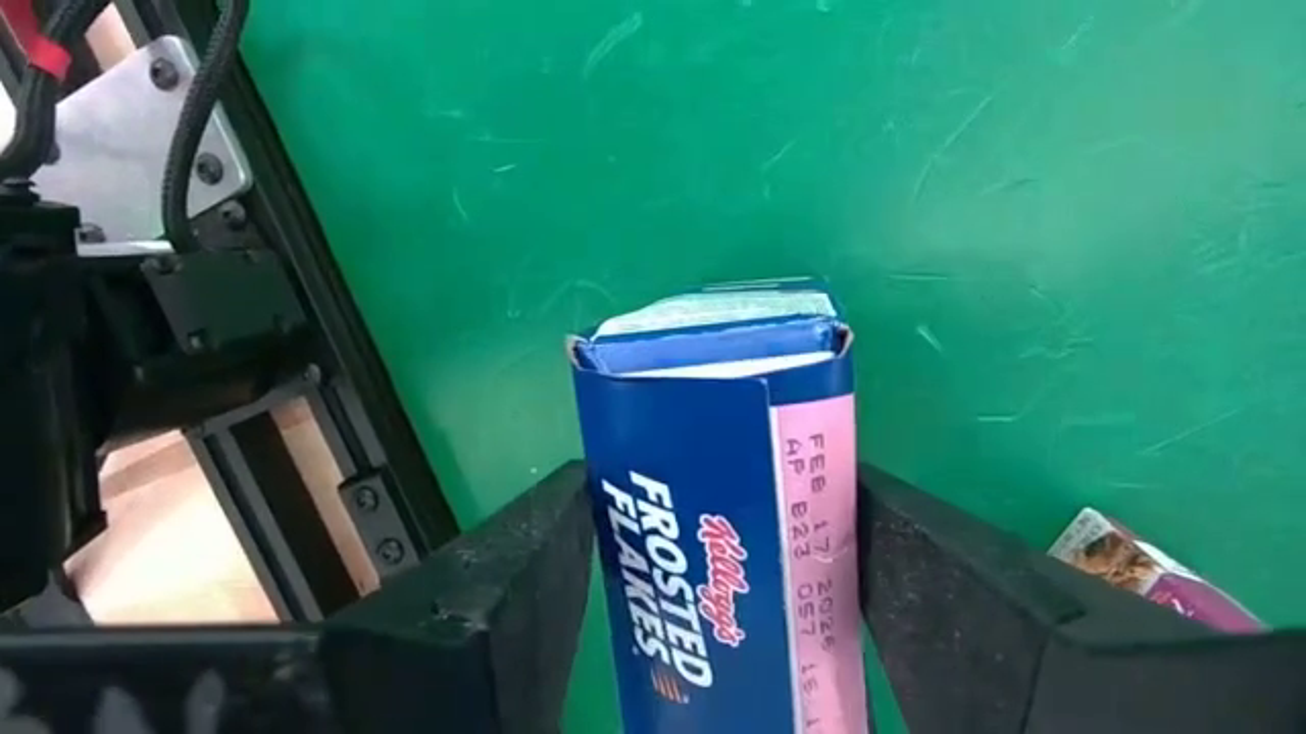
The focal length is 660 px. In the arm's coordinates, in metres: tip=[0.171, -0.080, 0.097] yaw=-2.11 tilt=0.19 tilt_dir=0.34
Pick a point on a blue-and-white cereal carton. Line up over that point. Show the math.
Blue-and-white cereal carton: at (713, 508)
Spot straight below the gripper: (719, 488)
Error right in the picture: about 0.001 m
Error up in the picture: about 0.005 m, ignoring height (the point only appears below the landing spot because of the viewpoint)
Picture right, in the arm's axes = (cos(yaw), sin(yaw)) = (cos(-2.11), sin(-2.11)) = (-0.513, -0.858)
Picture up, in the arm's axes = (-sin(yaw), cos(yaw)) = (0.858, -0.513)
Move = error right * picture right + error up * picture up = 0.001 * (-0.513, -0.858) + 0.005 * (0.858, -0.513) = (0.004, -0.003) m
Goal = tip + move = (0.171, -0.080) + (0.004, -0.003) = (0.175, -0.083) m
Length of the move = sqrt(0.004^2 + (-0.003)^2) = 0.005 m
Lined up to begin with (within 0.02 m)? 0.005 < 0.02, so yes
